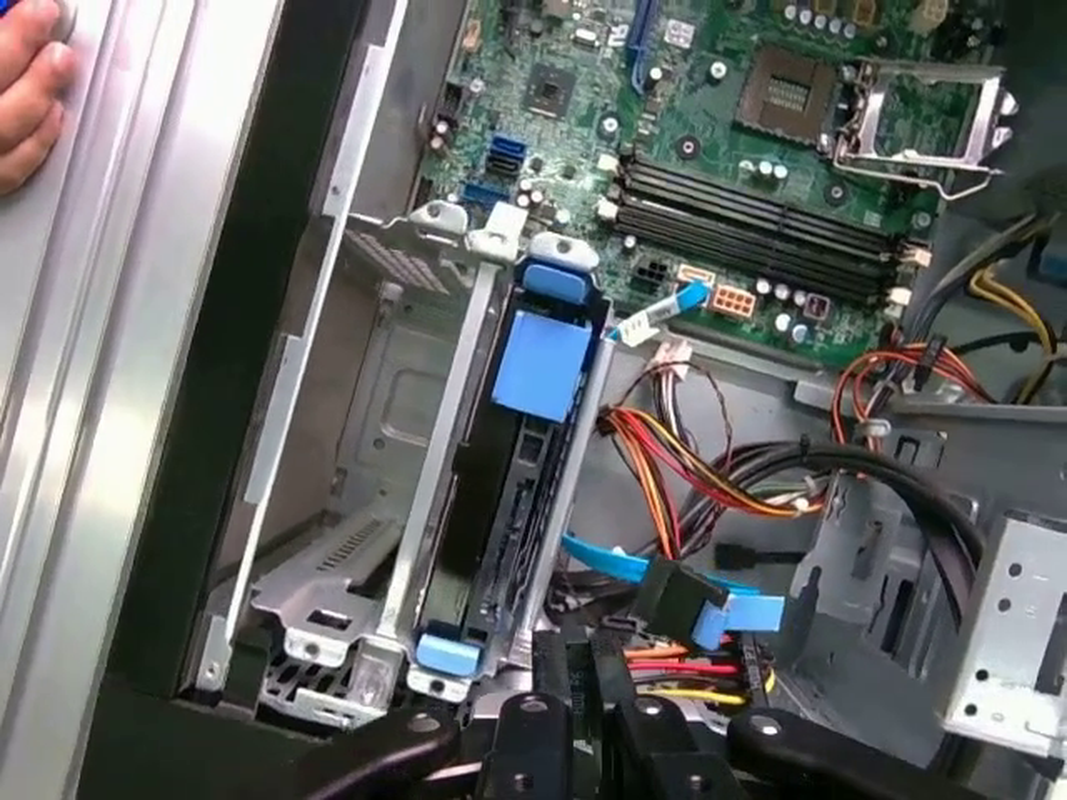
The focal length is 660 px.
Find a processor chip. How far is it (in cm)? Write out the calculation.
Position in the image: (787, 99)
Opposite edges: (746, 81), (827, 108)
Size in the image = √((827 - 746)² + (108 - 81)²) = 85 px
Real size ≈ 4.1 cm
Depth = focal length · real size / size in the image = 660 · 4.1 / 85 = 31.8 cm
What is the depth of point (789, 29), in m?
0.314
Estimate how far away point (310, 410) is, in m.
0.264
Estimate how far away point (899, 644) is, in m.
0.325
